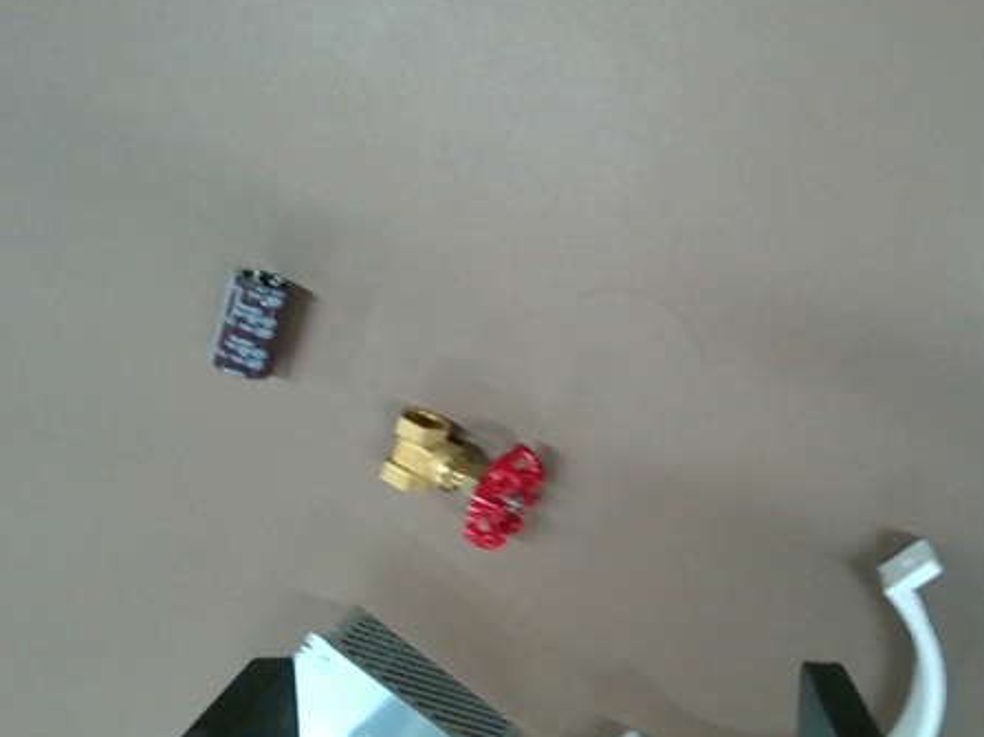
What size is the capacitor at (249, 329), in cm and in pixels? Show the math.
Actual span ≈ 5.0 cm
Edge pixels: (239, 374), (264, 271)
Apparent span = √((264 - 239)² + (374 - 271)²) = 106 px
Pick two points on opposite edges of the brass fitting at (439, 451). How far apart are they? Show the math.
Actual span ≈ 3.4 cm
Edge pixels: (427, 489), (450, 420)
Apparent span = √((450 - 427)² + (489 - 420)²) = 73 px
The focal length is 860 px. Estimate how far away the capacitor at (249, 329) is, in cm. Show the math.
Distance from the camera = focal length × actual span / apparent span = 860 × 5.0 / 106 = 40.6 cm
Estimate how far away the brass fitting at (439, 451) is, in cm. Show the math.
Distance from the camera = focal length × actual span / apparent span = 860 × 3.4 / 73 = 40.1 cm
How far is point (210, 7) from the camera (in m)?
0.393
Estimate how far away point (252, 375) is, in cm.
40.2
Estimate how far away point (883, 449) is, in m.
0.392
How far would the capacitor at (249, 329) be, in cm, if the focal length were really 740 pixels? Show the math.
Distance from the camera = focal length × actual span / apparent span = 740 × 5.0 / 106 = 34.9 cm
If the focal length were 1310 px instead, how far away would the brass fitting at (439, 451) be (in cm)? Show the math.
Distance from the camera = focal length × actual span / apparent span = 1310 × 3.4 / 73 = 61.0 cm
